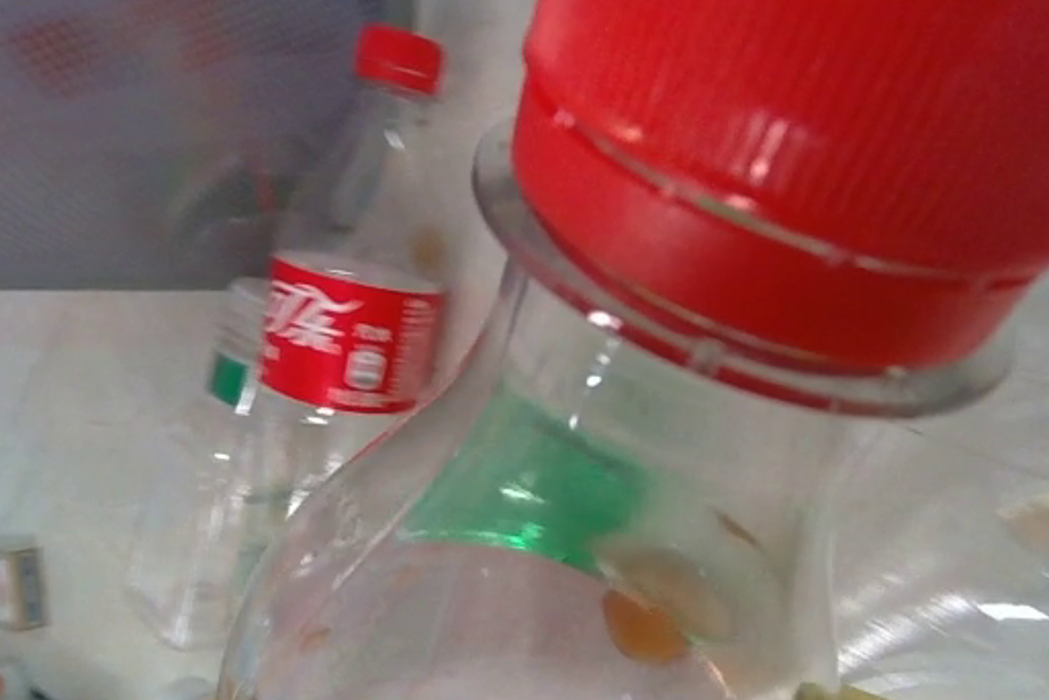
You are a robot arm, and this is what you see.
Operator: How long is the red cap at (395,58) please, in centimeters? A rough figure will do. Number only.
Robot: 3
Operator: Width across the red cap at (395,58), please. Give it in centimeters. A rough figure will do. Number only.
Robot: 2
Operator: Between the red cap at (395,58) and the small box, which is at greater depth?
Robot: small box
